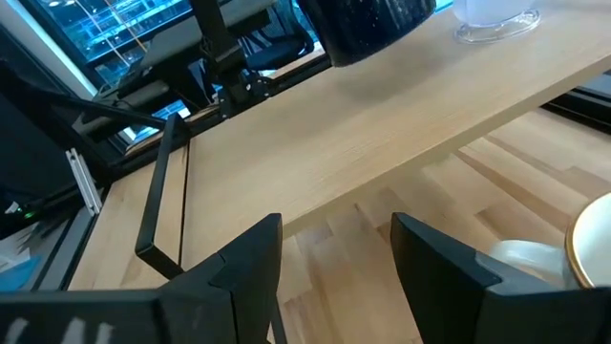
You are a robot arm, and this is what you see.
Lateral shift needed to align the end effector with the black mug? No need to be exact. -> right 2 cm
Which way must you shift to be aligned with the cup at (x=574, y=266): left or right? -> right
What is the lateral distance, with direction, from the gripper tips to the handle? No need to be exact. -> right 11 cm
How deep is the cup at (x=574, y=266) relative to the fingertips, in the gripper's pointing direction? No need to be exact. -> 2 cm
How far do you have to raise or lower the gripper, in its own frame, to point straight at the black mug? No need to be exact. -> up 8 cm
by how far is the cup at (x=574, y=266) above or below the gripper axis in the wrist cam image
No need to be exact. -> down 4 cm
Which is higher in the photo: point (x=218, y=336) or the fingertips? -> the fingertips
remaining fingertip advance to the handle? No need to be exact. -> 4 cm
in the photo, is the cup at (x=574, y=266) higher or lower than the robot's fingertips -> lower
